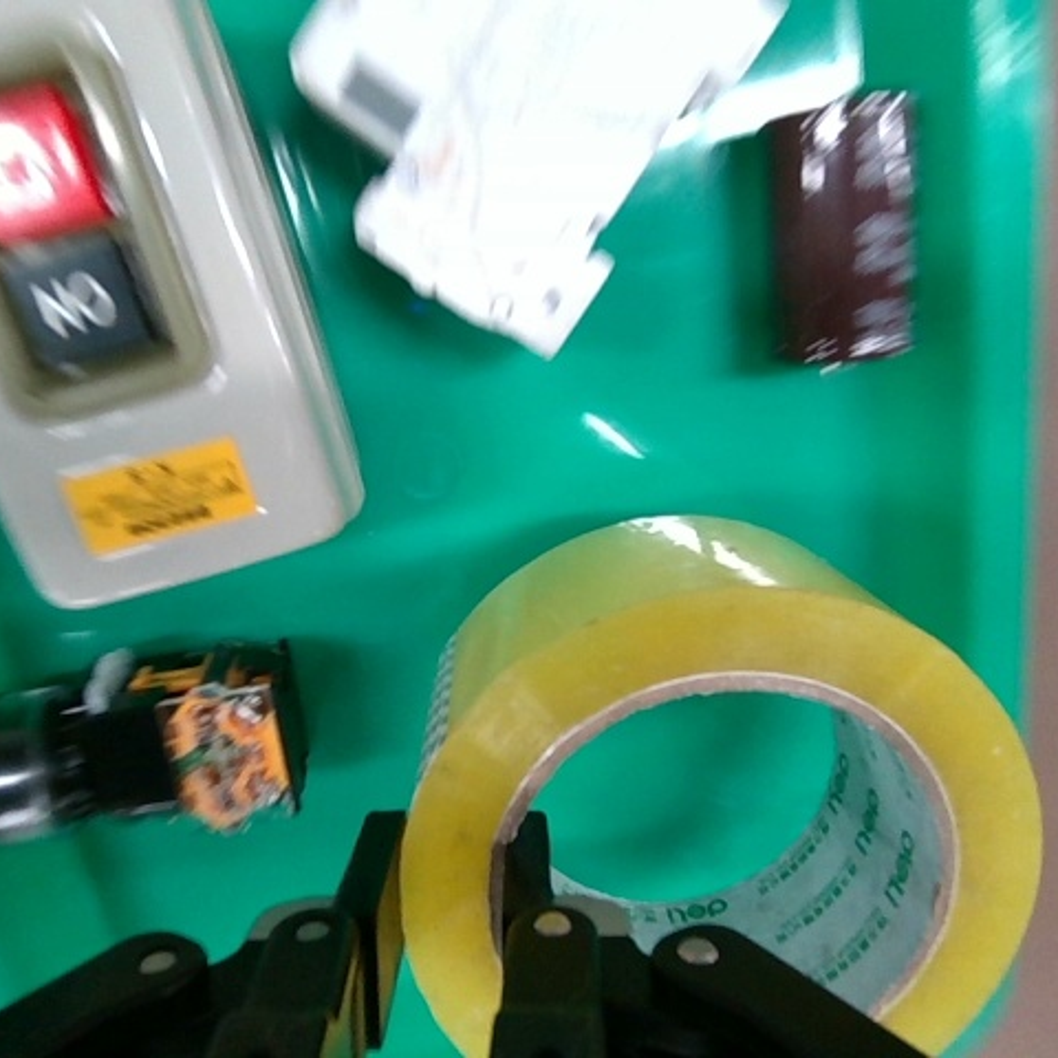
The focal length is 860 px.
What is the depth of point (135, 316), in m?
0.135
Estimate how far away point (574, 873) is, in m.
0.238
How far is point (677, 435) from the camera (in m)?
0.204
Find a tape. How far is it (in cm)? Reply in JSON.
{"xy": [902, 898], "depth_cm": 16.2}
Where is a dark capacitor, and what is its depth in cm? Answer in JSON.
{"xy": [843, 159], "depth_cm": 16.6}
